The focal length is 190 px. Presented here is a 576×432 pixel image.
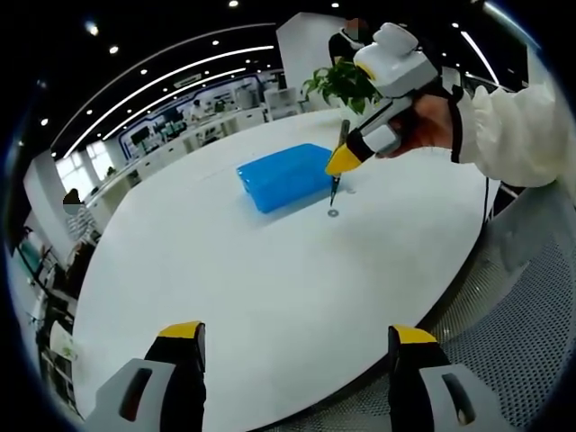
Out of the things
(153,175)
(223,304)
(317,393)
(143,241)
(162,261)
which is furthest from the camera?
(153,175)

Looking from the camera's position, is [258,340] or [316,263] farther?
[316,263]

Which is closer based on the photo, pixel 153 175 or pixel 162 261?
pixel 162 261

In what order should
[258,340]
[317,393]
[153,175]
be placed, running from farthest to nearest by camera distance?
[153,175], [258,340], [317,393]

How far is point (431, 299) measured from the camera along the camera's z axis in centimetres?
15.6

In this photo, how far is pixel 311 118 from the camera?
0.875 metres

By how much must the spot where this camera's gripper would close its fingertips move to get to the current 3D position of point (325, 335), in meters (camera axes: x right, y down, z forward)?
(0.020, 0.034, 0.041)

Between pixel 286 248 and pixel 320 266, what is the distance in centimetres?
5.3

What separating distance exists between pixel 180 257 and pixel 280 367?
0.751 ft

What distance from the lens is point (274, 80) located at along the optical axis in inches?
168.74

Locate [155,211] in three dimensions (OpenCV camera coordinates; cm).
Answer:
(-40.0, -6.1, 41.1)

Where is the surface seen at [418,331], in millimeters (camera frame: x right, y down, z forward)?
(69, 57, 84)

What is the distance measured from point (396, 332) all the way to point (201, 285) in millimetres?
225

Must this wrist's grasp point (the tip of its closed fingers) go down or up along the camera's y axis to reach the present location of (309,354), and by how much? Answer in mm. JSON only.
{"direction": "down", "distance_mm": 48}

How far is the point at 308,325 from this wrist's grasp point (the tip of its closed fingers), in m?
0.058

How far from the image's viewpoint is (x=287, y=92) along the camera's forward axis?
2.195 m

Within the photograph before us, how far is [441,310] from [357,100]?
2.268 feet

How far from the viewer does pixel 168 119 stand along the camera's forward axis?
3.627m

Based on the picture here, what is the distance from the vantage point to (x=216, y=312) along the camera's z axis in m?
0.187

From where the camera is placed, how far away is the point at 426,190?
0.287 m

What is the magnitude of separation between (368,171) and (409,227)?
0.174 m

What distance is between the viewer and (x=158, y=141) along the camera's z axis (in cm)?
378.7

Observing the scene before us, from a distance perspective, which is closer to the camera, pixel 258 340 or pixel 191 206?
pixel 258 340

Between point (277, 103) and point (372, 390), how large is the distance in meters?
2.953

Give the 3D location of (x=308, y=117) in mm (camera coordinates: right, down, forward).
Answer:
(44, -650, 918)

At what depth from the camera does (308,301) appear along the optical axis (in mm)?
185

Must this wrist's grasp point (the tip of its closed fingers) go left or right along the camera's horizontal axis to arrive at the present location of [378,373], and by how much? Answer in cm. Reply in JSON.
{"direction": "right", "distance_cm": 6.3}
